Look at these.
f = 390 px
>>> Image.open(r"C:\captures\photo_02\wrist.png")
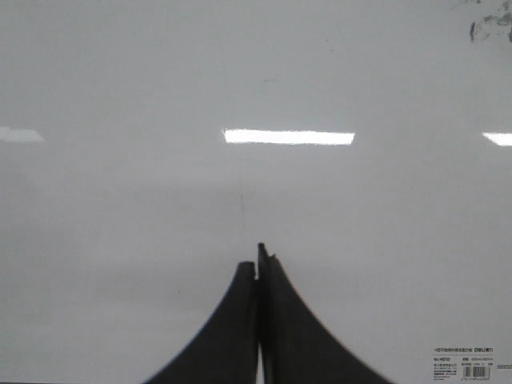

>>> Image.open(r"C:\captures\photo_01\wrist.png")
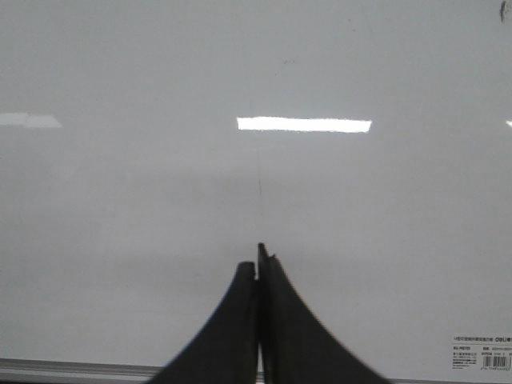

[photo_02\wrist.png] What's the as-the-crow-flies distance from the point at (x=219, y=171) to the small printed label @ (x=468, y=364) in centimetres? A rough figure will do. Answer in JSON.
{"result_cm": 25}

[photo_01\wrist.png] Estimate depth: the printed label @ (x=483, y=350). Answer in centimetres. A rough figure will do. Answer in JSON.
{"result_cm": 31}

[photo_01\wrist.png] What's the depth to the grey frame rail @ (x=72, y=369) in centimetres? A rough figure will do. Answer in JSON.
{"result_cm": 33}

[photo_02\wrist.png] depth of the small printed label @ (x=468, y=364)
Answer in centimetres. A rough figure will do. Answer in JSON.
{"result_cm": 32}

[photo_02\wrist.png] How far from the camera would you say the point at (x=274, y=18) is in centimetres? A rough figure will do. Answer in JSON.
{"result_cm": 30}

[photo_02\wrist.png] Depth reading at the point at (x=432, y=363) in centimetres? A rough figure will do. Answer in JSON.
{"result_cm": 32}

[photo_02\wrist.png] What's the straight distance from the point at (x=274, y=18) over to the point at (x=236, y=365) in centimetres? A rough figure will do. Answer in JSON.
{"result_cm": 28}

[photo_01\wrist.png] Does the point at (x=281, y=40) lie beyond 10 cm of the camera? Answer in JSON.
{"result": true}

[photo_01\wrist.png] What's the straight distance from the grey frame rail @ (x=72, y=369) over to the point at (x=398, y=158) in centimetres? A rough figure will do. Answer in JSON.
{"result_cm": 31}

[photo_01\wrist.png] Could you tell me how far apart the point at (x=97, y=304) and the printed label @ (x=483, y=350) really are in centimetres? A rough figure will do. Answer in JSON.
{"result_cm": 31}

